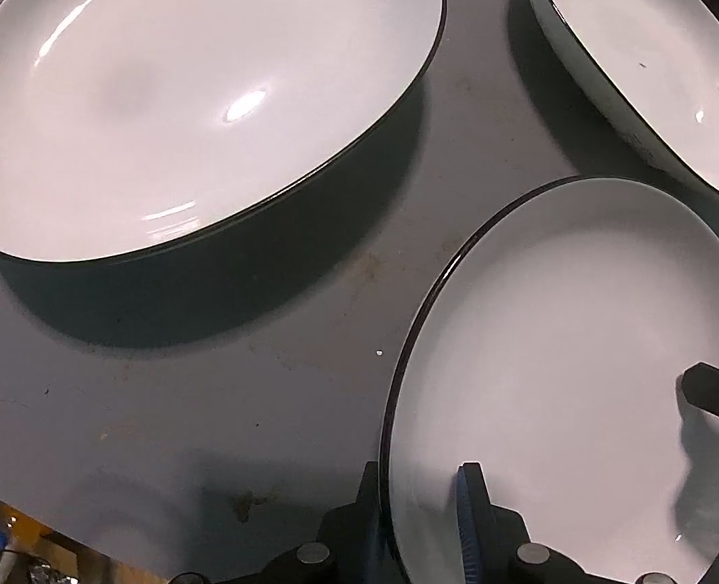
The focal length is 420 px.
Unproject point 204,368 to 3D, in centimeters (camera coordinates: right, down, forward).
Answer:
(-4.0, 1.8, 10.0)

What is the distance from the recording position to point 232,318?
103 millimetres

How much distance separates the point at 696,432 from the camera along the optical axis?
0.348 ft

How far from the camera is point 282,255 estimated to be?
0.347 feet

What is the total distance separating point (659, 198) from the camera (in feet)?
0.318

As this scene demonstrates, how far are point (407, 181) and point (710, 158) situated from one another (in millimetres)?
137

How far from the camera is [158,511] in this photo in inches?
3.69

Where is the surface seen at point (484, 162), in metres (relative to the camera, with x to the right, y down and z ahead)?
(0.036, -0.040, 0.118)

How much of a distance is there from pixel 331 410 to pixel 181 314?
47mm

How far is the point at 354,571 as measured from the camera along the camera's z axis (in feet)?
0.201

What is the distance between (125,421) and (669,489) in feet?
0.586

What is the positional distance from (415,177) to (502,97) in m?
0.047

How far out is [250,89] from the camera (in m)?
0.111

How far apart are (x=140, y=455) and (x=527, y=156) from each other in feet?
0.477

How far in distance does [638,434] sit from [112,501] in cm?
16.5

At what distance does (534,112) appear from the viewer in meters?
0.125

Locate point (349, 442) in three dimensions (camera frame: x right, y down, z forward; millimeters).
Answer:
(-3, 39, 104)

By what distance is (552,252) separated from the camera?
101 millimetres
